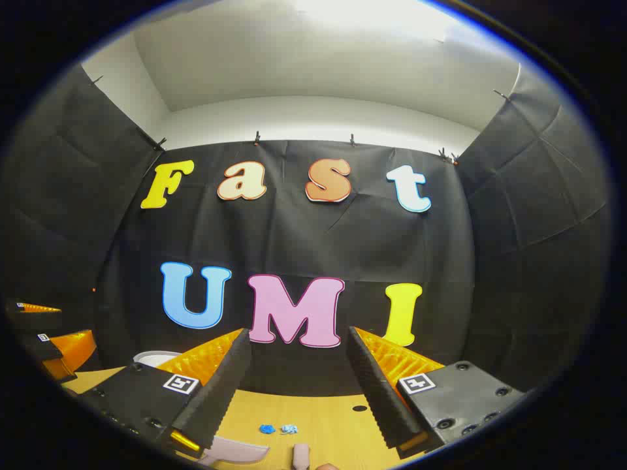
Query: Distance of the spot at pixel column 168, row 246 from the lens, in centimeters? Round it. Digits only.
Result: 67
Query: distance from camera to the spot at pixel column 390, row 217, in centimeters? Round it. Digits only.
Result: 75
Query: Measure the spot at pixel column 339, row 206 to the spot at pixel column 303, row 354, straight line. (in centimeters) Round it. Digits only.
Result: 60
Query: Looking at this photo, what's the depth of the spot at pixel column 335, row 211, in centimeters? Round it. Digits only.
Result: 75
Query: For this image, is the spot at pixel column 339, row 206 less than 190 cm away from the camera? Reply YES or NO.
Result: YES
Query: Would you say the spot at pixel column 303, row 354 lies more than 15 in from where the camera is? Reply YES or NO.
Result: YES
